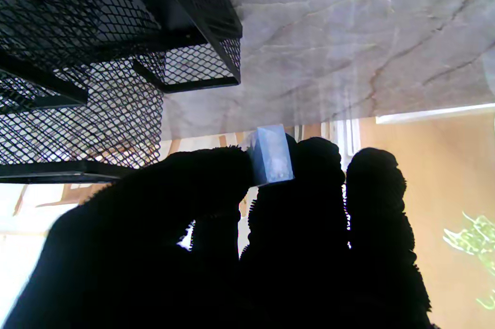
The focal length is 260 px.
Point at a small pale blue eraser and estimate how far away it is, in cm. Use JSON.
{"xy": [265, 143], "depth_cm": 9.2}
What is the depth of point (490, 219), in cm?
27.7
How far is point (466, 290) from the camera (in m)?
0.261
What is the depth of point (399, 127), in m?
0.335
